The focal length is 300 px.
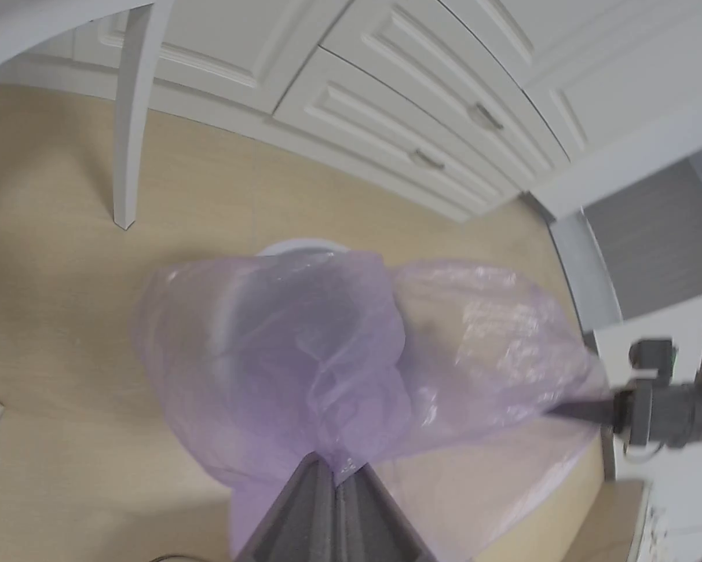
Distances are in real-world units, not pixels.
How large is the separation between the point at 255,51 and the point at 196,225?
0.32 m

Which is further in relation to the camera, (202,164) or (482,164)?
(482,164)

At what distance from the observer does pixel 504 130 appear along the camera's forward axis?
0.66m

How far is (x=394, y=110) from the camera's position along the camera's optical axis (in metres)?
0.59

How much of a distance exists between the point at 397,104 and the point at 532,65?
0.30 m

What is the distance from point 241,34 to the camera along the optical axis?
39.5 centimetres

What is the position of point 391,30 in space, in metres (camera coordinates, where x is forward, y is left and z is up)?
(0.425, -0.072, 0.424)

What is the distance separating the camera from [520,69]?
498 mm

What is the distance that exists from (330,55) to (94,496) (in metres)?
0.76

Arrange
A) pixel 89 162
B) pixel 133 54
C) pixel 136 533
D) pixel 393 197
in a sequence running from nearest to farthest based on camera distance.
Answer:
1. pixel 133 54
2. pixel 136 533
3. pixel 89 162
4. pixel 393 197

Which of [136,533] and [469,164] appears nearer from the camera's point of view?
[136,533]

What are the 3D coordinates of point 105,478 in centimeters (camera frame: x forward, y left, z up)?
(26.1, 31.2, -24.9)

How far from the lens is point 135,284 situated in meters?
0.38

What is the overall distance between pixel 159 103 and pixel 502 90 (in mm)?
701

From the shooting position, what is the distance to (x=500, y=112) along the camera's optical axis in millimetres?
606

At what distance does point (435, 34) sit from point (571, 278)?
244.7cm

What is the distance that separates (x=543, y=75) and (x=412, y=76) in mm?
291

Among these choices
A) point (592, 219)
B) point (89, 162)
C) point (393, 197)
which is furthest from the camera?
point (592, 219)

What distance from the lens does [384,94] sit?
1.809 feet

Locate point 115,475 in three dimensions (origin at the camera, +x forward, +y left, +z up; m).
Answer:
(0.271, 0.301, -0.246)

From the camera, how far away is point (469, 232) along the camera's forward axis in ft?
3.75

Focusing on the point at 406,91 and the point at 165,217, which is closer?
the point at 165,217

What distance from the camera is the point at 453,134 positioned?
669mm
